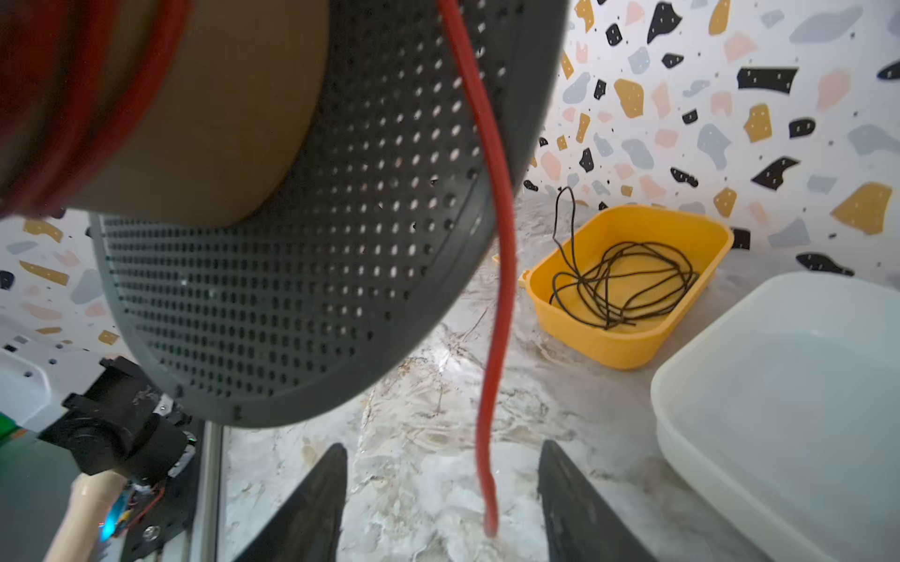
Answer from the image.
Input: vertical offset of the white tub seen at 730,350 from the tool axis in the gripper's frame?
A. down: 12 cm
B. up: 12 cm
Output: A
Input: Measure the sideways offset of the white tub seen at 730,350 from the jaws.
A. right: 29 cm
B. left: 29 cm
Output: A
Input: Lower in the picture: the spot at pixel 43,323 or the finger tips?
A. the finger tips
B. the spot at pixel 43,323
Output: A
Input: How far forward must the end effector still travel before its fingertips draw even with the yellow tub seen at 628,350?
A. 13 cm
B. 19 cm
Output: B
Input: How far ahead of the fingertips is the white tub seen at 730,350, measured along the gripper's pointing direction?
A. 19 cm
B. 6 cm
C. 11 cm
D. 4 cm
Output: A
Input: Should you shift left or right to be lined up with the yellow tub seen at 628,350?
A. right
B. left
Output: A
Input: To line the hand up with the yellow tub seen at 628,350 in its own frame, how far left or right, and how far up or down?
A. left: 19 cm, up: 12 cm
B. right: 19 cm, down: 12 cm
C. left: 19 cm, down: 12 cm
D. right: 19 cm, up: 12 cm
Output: B
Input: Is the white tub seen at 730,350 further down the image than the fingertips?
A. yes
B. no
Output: B
